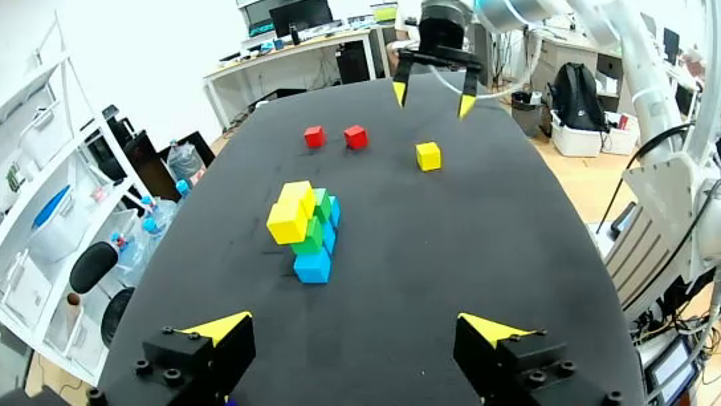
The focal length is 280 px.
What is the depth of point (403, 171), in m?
0.43
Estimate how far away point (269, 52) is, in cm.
228.5
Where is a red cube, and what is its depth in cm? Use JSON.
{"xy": [316, 137], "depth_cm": 52.4}
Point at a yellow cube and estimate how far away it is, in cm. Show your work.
Pixel: (285, 222)
Edges: (283, 200), (290, 243)
Span in the image = √((290 − 283)² + (243 − 200)²) = 44 px
Physical span ≈ 4.5 cm
Distance = focal length × physical span / span in the image = 280 × 4.5 / 44 = 28.6 cm
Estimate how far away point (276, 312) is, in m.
0.29
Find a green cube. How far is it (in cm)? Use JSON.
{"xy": [312, 243], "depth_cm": 29.0}
